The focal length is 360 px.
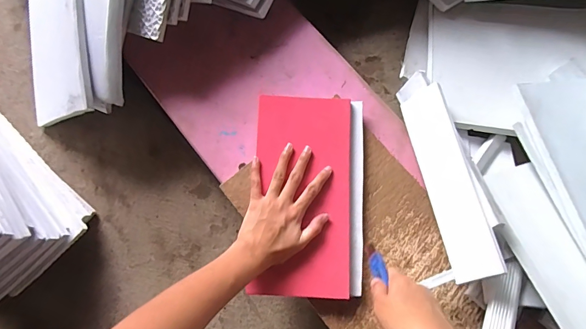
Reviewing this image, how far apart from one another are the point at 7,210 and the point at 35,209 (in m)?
0.052

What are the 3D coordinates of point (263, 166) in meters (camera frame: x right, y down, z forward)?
(-0.041, 0.003, 0.501)

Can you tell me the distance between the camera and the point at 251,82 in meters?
0.567

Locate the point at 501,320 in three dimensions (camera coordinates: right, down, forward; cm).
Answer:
(24.1, 18.0, 41.5)

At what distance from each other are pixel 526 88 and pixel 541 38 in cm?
14.2

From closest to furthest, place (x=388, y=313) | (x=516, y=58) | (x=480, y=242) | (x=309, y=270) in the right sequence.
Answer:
(x=388, y=313), (x=480, y=242), (x=309, y=270), (x=516, y=58)

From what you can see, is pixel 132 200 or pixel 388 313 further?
pixel 132 200

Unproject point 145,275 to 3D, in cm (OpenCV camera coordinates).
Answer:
(-23.1, 17.4, 56.4)

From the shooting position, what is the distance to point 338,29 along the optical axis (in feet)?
2.158

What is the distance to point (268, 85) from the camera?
1.848 ft

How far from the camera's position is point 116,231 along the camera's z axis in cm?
57.7

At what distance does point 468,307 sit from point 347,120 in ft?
0.978

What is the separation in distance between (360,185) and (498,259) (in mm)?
183

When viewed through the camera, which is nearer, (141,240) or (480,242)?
(480,242)

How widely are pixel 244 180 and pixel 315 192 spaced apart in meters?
0.110

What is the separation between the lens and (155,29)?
0.495m

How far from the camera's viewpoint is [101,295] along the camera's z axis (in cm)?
56.4

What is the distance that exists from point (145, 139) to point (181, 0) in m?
0.235

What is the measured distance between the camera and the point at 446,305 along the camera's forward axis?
1.567ft

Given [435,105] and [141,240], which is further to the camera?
[141,240]

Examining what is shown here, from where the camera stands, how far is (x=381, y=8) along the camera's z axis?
2.096 feet

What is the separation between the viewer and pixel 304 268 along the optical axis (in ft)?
1.546

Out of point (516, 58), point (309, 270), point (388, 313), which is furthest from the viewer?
point (516, 58)
